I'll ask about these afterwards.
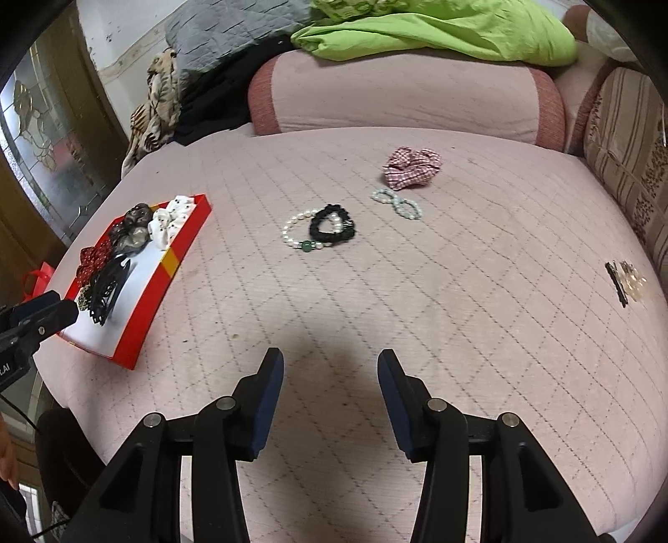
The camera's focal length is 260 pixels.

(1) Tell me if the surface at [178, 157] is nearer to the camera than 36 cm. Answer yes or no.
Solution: No
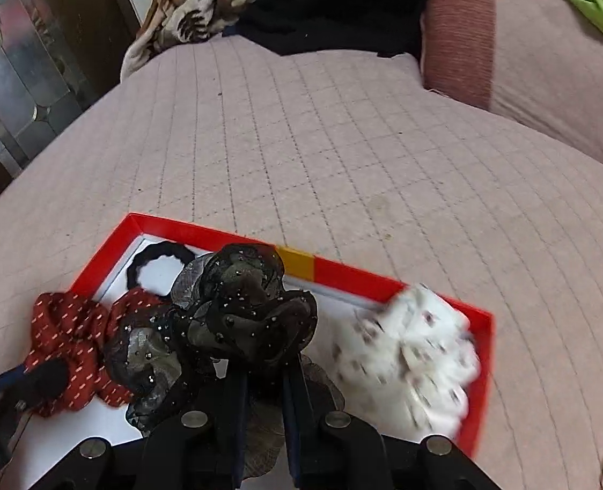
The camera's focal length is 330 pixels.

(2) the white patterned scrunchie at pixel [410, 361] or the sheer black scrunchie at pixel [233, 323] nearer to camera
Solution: The sheer black scrunchie, I think.
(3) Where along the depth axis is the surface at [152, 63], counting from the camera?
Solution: That's 52.8 cm.
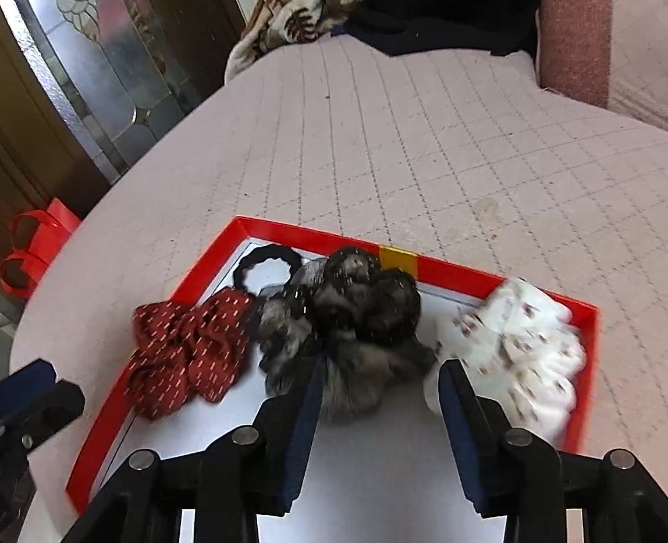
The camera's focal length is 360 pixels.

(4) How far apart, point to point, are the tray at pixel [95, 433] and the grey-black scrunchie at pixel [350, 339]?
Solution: Straight line: 20.0 cm.
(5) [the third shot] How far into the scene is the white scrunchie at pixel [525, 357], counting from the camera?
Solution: 14.4 cm or so.
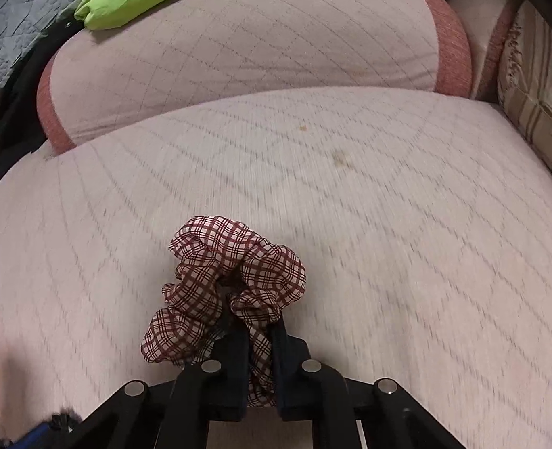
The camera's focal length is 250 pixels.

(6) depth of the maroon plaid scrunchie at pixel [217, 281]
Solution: Looks like 10.9 cm.
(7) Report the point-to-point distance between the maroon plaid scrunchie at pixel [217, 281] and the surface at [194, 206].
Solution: Somewhere around 8.3 cm.
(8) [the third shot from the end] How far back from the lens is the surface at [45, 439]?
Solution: Somewhere near 14.0 cm.
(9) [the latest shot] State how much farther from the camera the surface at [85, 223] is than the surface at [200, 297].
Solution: By about 7.9 cm.
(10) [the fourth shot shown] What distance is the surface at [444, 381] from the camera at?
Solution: I'd say 9.0 cm.
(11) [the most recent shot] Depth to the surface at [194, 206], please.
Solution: It's 17.4 cm away.
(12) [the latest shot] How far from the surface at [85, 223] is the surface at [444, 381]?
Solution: approx 29.7 cm
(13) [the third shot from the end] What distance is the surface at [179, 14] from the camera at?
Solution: Its depth is about 47.9 cm.
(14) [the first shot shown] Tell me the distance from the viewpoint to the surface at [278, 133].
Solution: The surface at [278, 133] sits about 54.2 cm away.
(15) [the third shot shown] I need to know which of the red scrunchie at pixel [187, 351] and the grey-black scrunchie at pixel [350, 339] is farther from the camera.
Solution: The red scrunchie is further away.
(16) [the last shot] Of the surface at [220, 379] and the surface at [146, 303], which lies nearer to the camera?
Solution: It looks like the surface at [220, 379] is nearer.
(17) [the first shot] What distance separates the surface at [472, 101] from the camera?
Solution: Maybe 36.6 cm.
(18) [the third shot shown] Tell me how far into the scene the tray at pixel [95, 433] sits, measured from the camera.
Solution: It's roughly 19.4 cm from the lens.
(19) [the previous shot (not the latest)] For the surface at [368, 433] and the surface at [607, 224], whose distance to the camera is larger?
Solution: The surface at [607, 224] sits farther back.
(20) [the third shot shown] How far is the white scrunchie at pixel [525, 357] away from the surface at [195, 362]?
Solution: Somewhere around 18.2 cm.
